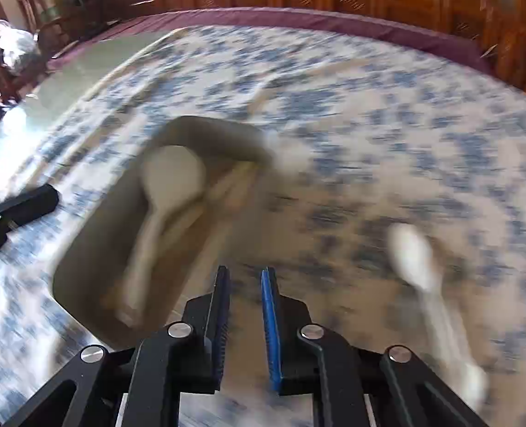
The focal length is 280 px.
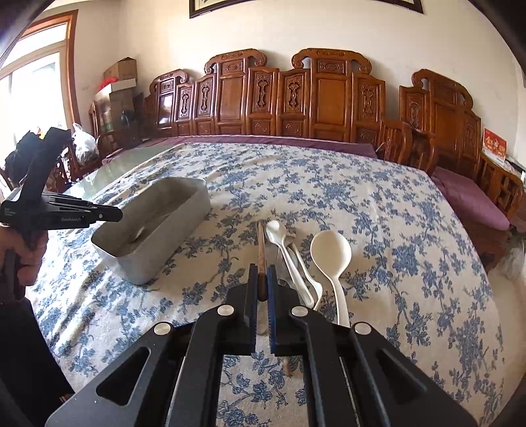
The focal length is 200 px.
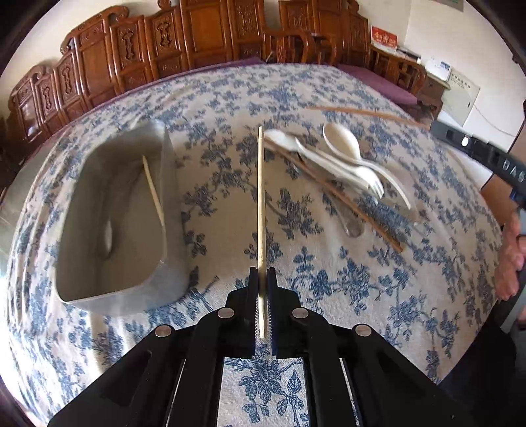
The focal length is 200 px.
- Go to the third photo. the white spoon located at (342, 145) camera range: 9.5 inches
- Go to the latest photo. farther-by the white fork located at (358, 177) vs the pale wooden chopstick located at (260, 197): 2.1 inches
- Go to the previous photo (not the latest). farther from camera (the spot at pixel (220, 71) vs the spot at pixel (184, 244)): the spot at pixel (220, 71)
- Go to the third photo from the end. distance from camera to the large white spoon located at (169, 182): 10.1 inches
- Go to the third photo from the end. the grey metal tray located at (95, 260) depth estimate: 8.5 inches
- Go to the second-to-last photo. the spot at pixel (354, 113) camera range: 40.2 inches
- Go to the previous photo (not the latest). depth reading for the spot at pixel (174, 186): 14.9 inches
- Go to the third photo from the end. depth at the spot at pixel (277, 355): 2.9 inches
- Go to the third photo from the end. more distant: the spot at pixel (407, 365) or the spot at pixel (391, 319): the spot at pixel (391, 319)
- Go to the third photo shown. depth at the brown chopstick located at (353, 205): 7.6 inches
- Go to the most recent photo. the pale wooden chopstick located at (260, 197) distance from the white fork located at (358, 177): 5.1 inches
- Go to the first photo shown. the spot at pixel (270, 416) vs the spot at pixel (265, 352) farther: the spot at pixel (265, 352)
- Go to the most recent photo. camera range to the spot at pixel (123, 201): 8.0 inches
